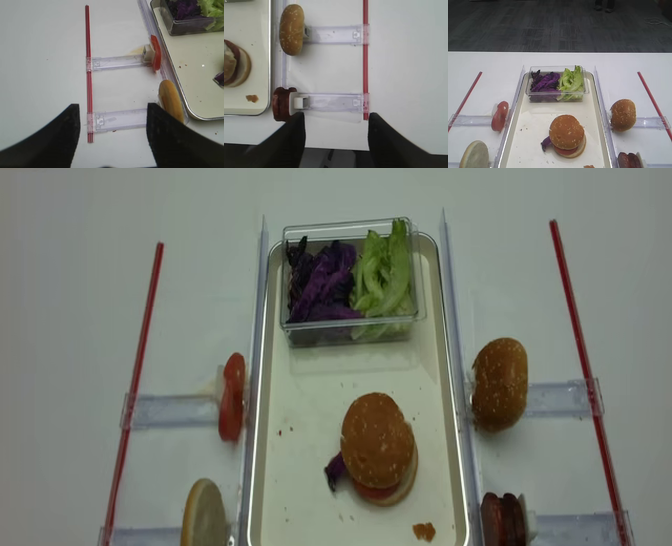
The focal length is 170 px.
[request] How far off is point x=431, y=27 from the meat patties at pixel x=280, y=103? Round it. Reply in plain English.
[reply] The actual distance between the meat patties at pixel x=280, y=103 and point x=431, y=27 is close to 12 inches.
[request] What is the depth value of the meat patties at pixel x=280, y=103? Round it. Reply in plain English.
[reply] Seen from the camera, the meat patties at pixel x=280, y=103 lies at a depth of 11 inches.
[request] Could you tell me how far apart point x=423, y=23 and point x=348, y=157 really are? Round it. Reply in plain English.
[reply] The distance of point x=423, y=23 from point x=348, y=157 is about 12 inches.
